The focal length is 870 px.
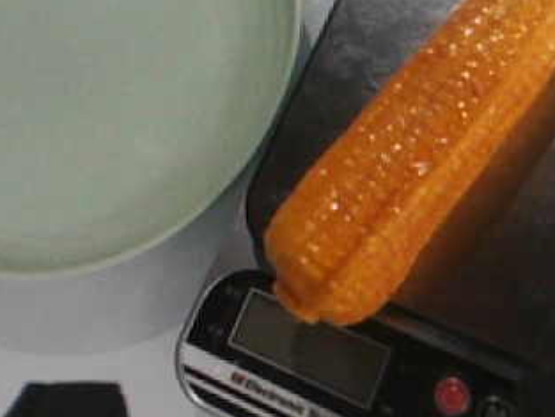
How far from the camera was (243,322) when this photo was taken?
306mm

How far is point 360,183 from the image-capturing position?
254 millimetres

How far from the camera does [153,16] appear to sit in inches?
14.45

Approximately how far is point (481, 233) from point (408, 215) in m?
0.041

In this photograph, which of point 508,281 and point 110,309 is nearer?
point 508,281

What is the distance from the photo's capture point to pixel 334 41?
31.0 cm

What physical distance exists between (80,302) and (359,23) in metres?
0.153

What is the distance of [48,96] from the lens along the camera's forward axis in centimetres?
36.8

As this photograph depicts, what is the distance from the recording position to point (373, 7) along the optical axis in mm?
311

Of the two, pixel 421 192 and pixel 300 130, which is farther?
pixel 300 130

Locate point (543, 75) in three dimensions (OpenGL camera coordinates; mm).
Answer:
(82, 41, -266)

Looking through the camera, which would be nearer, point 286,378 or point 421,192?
point 421,192

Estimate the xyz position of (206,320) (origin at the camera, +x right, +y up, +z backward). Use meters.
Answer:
(-0.025, -0.039, -0.309)

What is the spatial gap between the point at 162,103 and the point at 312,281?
0.134 meters

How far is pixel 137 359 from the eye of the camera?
0.337 m

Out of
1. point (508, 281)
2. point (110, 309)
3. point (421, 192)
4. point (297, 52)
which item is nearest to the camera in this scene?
point (421, 192)

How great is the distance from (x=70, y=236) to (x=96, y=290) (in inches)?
0.92

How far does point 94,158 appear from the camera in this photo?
355mm

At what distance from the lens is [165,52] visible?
36.1cm

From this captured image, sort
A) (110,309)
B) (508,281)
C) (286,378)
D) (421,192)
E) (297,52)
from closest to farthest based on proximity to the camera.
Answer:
(421,192) < (508,281) < (286,378) < (297,52) < (110,309)

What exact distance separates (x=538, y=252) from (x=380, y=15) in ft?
0.330

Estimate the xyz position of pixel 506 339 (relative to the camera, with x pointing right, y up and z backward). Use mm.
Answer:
(71, -41, -271)

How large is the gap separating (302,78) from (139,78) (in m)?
0.084
